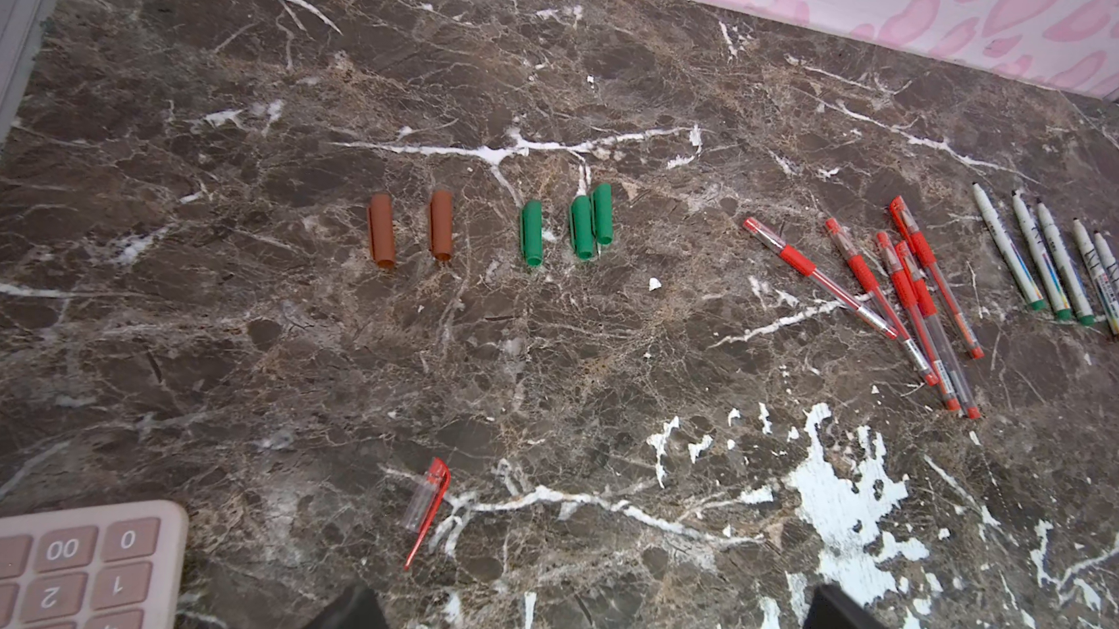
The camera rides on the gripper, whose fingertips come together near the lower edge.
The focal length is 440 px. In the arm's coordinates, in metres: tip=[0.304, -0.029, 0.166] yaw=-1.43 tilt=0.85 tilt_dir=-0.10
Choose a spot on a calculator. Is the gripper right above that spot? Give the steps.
Calculator: pixel (77, 575)
Going straight down, the gripper lands at: (508, 564)
Offset right in the picture ≈ -0.178 m
Offset up in the picture ≈ 0.001 m
Picture right, in the arm's axes = (cos(yaw), sin(yaw)) = (cos(-1.43), sin(-1.43)) = (0.140, -0.990)
Picture up, in the arm's axes = (-sin(yaw), cos(yaw)) = (0.990, 0.140)
Move = offset right × picture right + offset up × picture up = -0.178 × (0.140, -0.990) + 0.001 × (0.990, 0.140) = (-0.024, 0.176) m
Goal = tip + move = (0.304, -0.029) + (-0.024, 0.176) = (0.280, 0.147) m
Distance to move = √((-0.024)² + 0.176²) = 0.178 m
Lined up (within 0.02 m)? 0.178 ≥ 0.02, so no
